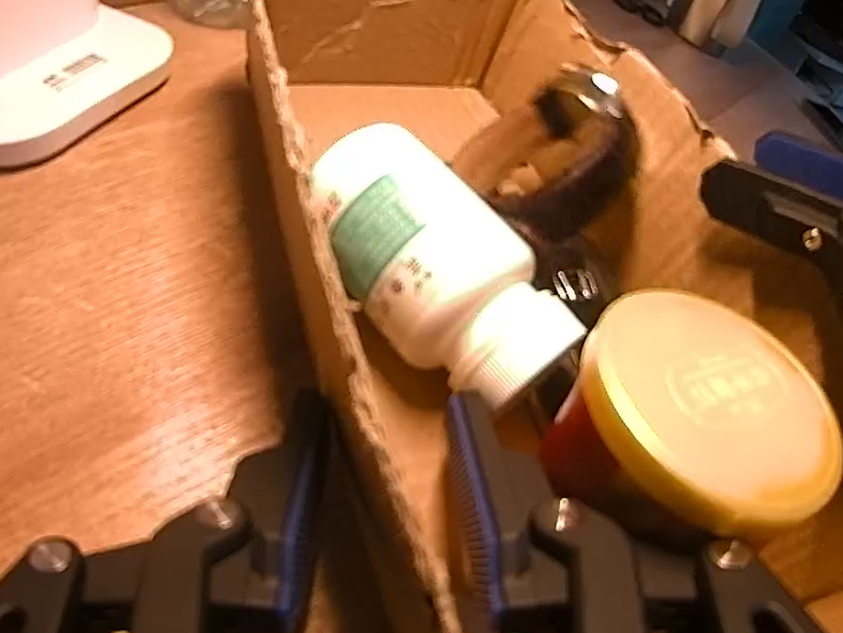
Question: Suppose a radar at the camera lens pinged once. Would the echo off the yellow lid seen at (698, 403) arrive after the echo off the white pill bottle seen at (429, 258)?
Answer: no

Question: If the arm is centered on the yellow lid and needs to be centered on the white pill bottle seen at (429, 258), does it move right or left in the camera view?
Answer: left

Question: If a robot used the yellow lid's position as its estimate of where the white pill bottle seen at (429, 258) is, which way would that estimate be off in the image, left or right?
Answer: right

